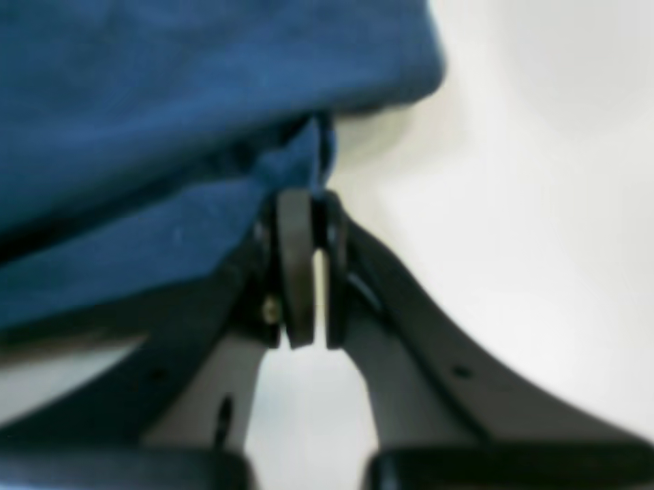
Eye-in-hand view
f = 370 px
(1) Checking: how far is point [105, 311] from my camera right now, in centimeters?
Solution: Depth: 13.2 centimeters.
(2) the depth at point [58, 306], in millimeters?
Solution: 130 millimeters.
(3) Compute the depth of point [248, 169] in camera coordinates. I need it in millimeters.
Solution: I'd say 146 millimeters.
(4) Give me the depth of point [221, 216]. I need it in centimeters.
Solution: It's roughly 14.1 centimeters from the lens.
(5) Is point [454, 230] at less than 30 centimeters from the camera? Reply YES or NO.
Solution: YES.
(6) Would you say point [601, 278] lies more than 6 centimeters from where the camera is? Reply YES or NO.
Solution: YES.
